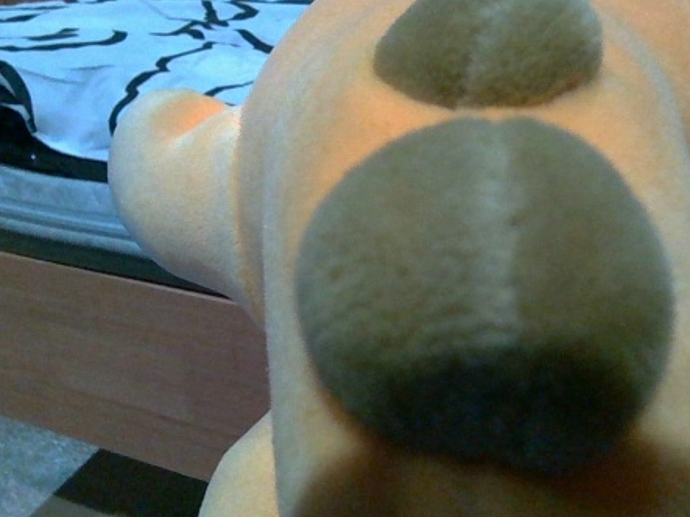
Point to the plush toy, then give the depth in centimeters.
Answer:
(499, 267), 7.3 centimeters

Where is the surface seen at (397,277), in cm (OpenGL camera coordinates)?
(0.7, -0.2, -7.7)

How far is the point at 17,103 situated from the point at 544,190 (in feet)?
1.418

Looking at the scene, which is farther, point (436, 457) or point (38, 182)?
point (38, 182)

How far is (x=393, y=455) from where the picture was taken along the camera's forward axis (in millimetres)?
78

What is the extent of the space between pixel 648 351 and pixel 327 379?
0.135ft

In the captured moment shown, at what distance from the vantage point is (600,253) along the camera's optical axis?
0.246 feet

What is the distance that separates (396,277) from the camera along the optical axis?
0.077 meters

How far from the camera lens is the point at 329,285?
84 millimetres

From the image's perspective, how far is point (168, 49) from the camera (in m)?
0.516

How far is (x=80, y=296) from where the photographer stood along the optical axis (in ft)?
1.408

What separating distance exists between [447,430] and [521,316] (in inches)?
0.64

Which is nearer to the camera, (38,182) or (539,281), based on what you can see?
(539,281)

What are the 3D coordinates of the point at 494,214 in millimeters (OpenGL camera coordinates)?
(18, 5, -75)

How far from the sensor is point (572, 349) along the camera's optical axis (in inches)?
2.78

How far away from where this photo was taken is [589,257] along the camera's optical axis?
7.5 centimetres

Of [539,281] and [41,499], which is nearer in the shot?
[539,281]
